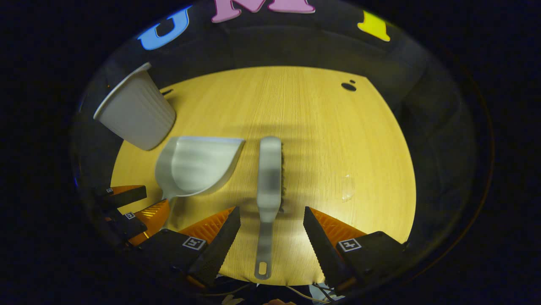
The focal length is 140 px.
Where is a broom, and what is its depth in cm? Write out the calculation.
Location: (269, 178)
Opposite edges: (257, 207), (282, 208)
Size in pixels = √((282 − 257)² + (208 − 207)²) = 25 px
Actual size ≈ 3.4 cm
Distance = focal length × actual size / size in pixels = 140 × 3.4 / 25 = 19.0 cm
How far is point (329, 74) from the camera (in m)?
0.367
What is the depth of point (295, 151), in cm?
24.1
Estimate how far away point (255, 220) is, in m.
0.196
